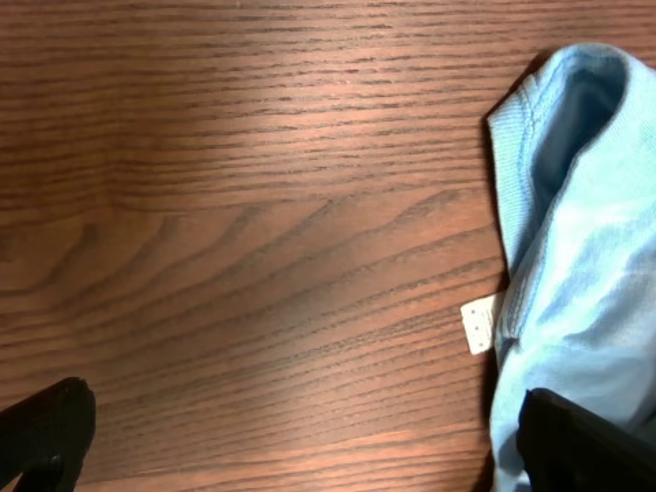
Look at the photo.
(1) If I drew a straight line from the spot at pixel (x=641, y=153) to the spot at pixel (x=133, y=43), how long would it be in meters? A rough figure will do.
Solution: 0.19
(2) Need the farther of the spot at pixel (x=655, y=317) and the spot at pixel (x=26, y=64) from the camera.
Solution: spot at pixel (x=655, y=317)
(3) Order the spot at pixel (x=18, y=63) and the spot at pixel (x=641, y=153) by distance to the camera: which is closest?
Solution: spot at pixel (x=18, y=63)
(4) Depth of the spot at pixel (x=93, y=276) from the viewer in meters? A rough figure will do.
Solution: 0.17
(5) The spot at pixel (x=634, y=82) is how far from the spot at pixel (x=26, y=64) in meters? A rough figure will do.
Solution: 0.21
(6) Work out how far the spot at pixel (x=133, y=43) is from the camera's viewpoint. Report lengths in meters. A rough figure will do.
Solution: 0.15
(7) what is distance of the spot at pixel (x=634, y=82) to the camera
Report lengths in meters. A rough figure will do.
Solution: 0.16
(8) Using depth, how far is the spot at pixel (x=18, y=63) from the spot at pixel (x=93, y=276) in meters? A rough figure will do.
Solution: 0.08
